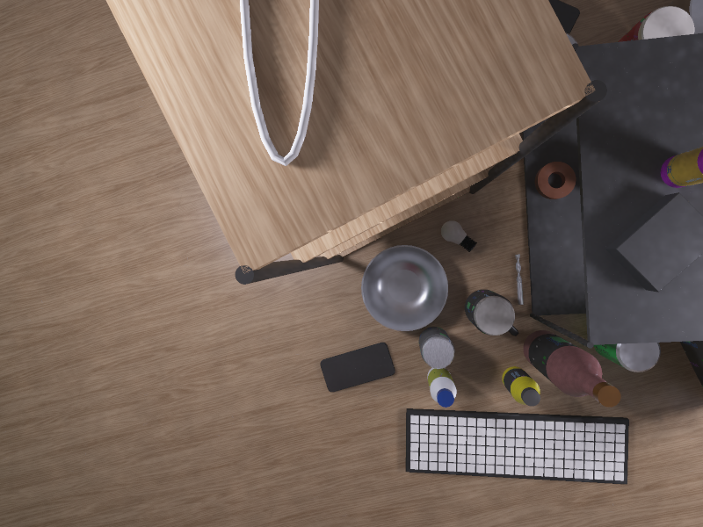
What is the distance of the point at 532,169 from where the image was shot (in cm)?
91.7

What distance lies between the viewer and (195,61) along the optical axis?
14.86 inches

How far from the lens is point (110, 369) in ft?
3.40

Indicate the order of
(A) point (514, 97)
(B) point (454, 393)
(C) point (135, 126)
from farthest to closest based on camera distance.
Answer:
(C) point (135, 126)
(B) point (454, 393)
(A) point (514, 97)

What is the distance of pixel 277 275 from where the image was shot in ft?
1.50

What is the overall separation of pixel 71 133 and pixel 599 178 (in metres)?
1.05

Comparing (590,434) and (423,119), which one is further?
(590,434)

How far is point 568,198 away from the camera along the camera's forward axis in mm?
911

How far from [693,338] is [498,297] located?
28.5cm

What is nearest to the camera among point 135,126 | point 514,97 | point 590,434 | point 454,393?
point 514,97

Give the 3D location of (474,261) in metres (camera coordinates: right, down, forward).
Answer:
(0.251, -0.004, 0.943)

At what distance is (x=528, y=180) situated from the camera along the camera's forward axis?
918 millimetres

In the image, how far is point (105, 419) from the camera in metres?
1.04

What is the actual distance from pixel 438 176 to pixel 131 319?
79.1 cm

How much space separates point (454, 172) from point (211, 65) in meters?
0.30

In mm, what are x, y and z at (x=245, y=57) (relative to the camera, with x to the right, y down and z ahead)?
(-84, -163, 366)

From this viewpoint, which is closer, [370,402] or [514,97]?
[514,97]

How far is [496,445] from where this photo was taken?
3.074 feet

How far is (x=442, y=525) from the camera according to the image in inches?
38.10

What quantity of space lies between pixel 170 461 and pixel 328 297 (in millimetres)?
510

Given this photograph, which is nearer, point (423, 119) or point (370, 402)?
point (423, 119)

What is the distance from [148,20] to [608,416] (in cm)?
100.6

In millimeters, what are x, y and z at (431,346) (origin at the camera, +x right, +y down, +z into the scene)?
(145, 152, 848)
